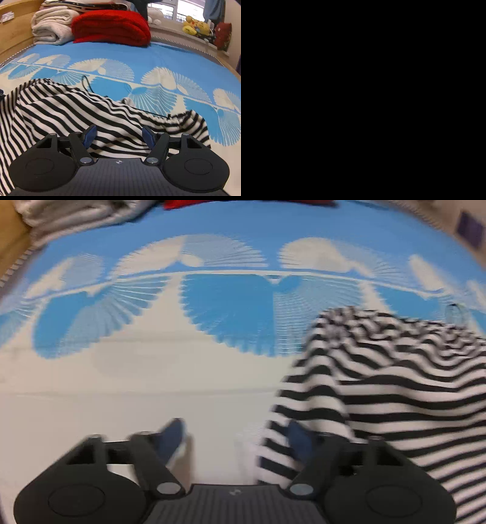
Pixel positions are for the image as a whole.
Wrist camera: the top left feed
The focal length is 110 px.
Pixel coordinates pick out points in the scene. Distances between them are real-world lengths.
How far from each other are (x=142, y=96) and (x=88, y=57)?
1.156ft

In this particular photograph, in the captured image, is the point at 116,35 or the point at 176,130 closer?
the point at 176,130

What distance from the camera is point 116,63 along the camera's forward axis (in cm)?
44.6

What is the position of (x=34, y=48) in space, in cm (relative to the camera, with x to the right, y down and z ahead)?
(-76.5, -47.3, 70.8)

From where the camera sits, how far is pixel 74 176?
4.2 centimetres

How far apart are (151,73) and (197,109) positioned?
212mm

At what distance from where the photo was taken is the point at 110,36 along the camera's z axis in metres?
0.66

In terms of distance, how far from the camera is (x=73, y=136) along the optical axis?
85 mm

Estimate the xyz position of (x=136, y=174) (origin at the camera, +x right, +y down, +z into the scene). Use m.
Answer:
(0.008, 0.036, 0.046)

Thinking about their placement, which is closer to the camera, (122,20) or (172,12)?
(122,20)

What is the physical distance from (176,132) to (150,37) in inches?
26.77

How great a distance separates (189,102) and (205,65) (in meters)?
0.50

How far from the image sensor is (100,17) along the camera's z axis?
1.845ft

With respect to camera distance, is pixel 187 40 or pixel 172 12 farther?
pixel 172 12

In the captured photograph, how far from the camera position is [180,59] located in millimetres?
556

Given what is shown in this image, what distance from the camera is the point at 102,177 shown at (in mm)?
44

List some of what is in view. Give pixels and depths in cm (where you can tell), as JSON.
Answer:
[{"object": "thin black cord", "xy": [87, 84]}, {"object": "striped garment", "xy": [75, 108]}, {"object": "folded white blanket", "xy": [51, 28], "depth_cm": 65.3}, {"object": "folded red blanket", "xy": [111, 27], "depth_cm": 60.7}]

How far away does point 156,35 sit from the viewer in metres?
0.95
